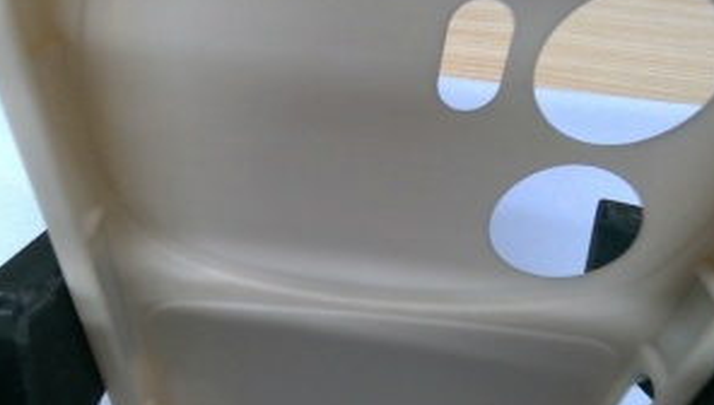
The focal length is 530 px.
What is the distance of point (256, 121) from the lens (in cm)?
6.1

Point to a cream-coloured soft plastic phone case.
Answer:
[307,254]

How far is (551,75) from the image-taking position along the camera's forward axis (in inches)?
9.65

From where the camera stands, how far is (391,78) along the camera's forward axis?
5.8cm

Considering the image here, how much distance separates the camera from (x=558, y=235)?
7.89 inches

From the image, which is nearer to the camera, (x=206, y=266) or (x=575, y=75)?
(x=206, y=266)

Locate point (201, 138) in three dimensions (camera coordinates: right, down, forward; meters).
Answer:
(-0.019, -0.008, 0.063)

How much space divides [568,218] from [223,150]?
168mm

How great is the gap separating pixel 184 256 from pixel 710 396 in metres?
0.077

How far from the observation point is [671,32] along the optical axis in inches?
10.00

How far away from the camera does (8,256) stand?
17.8cm

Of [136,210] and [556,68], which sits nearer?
[136,210]

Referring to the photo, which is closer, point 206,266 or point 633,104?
point 206,266

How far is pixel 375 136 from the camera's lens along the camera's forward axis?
0.204ft

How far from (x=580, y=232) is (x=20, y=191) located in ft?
0.685

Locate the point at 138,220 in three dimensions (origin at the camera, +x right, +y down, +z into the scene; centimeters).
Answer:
(-3.0, 0.3, 7.1)

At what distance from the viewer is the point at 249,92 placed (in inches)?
2.32
